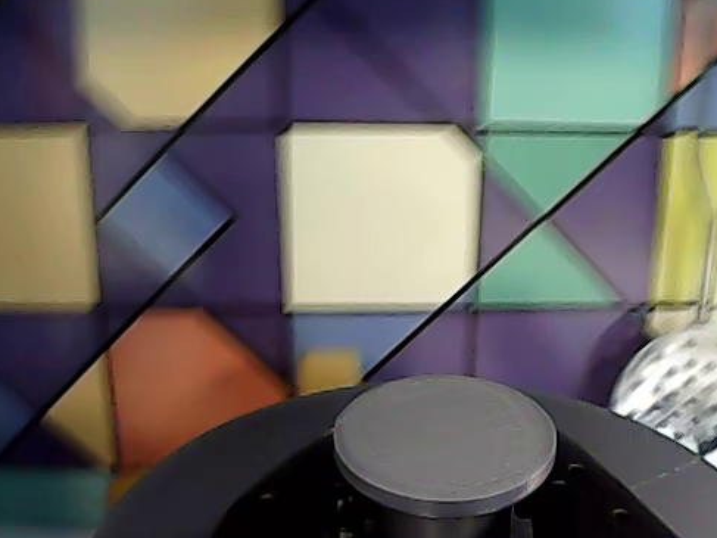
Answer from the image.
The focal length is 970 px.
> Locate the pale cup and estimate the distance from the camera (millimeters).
Pale cup not visible
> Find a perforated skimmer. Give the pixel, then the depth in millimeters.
x=694, y=383, 298 mm
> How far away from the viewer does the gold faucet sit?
Not in this picture
